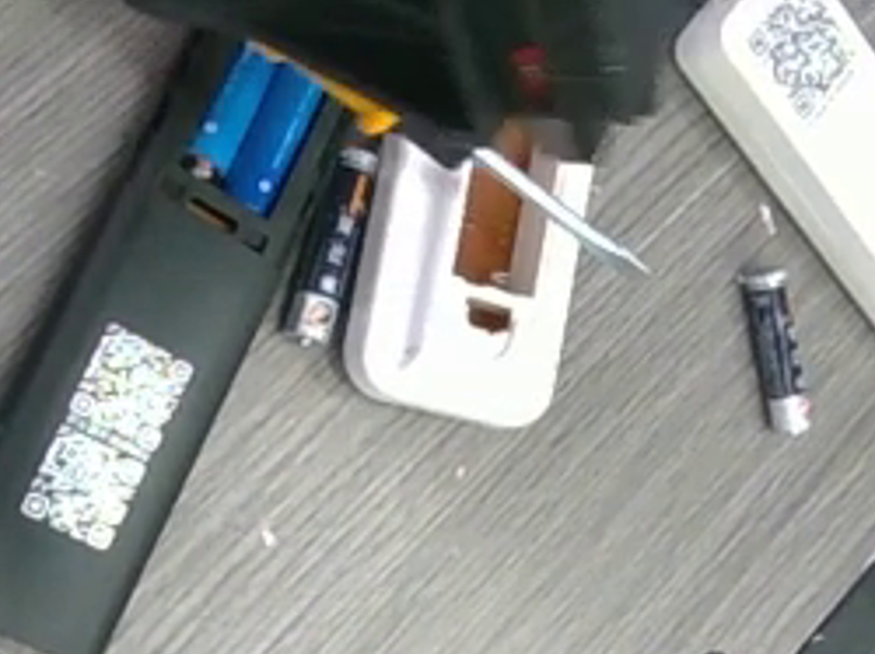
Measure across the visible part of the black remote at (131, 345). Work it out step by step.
Actual span ≈ 3.6 cm
Endpoints: (58, 309), (224, 392)
Apparent span = √((224 - 58)² + (392 - 309)²) = 186 px
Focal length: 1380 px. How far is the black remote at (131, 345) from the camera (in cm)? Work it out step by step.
Depth = focal length × actual span / apparent span = 1380 × 3.6 / 186 = 26.7 cm
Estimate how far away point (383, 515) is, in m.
0.309
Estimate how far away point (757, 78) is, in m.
0.323
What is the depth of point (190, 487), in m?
0.288
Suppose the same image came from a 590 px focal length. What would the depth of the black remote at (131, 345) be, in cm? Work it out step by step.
Depth = focal length × actual span / apparent span = 590 × 3.6 / 186 = 11.4 cm
